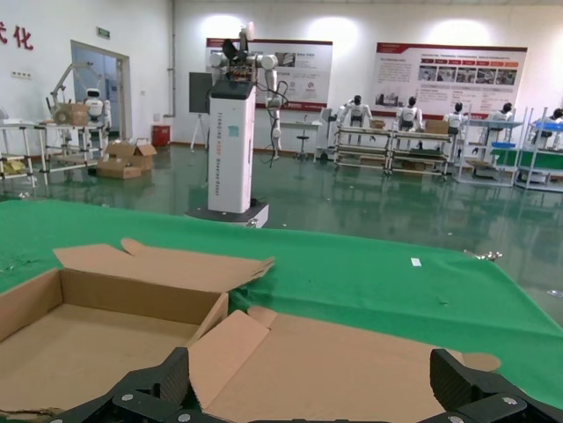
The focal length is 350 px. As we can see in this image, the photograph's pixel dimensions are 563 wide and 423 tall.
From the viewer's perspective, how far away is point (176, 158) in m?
6.222

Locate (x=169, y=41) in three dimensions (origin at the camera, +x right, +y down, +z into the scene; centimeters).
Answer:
(-227.0, -341.2, 680.6)

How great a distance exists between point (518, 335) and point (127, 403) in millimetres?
548

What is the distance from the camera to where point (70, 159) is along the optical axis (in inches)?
192.08

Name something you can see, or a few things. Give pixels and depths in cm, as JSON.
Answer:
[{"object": "empty box", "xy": [88, 343], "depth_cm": 41.6}]

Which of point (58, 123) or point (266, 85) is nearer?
point (266, 85)

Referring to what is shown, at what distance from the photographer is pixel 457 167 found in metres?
5.757

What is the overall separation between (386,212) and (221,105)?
2.281 metres

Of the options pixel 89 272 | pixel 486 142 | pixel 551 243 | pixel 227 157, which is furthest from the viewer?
pixel 486 142

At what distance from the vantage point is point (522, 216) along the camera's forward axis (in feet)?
13.196

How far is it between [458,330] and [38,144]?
5588mm

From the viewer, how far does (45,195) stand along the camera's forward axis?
147.85 inches

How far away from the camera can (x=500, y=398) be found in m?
0.105

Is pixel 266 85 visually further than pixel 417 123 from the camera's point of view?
No

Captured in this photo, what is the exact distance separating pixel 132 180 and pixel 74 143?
1.200 m

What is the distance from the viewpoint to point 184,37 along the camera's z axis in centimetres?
663.7

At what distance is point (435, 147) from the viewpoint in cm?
584.7

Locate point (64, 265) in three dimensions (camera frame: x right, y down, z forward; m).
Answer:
(-0.318, 0.076, 0.497)
